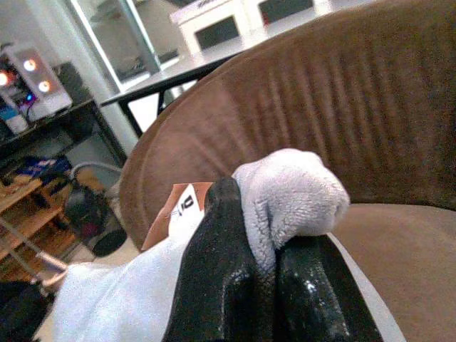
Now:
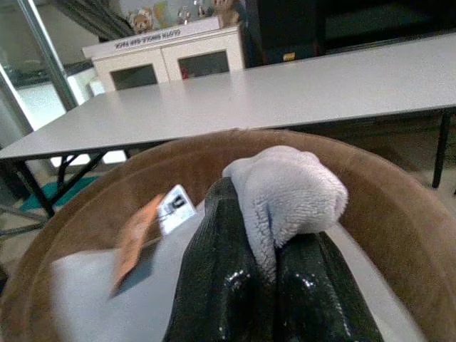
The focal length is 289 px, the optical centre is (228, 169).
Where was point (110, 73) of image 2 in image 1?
[194, 33]
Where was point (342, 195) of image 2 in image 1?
on the gripper
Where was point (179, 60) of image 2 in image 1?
[259, 5]
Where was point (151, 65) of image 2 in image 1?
[232, 16]
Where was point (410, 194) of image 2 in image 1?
out of view
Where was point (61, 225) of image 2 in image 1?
[165, 117]
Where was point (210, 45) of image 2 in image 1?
out of view
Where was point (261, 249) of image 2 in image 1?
moved
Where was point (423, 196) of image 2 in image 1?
out of view
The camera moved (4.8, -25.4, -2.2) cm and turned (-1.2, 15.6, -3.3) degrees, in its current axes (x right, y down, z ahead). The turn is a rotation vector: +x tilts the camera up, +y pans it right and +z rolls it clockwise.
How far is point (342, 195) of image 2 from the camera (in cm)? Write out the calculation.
Same point in image 1: it moves with the camera, so can't triangulate
Depth by eye ≈ 6.3 cm
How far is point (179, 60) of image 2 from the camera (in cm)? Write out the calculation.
Same point in image 1: (259, 5)
Lens distortion: small
Without the rotation = (259, 5) rotated by (1.2, -15.6, 3.3) degrees = (190, -4)
Shift in y = -4 - 60 = -64 px
Pixels from centre = -4 - 169 = -173 px
Depth = (focal length * move down - pixels from centre * move ahead) / shift = (289 * (-25.4) - (-173) * (-2.2)) / (-64) = (-7340.6 - 380.6) / (-64) = -7721.2 / (-64) = 120.6 cm
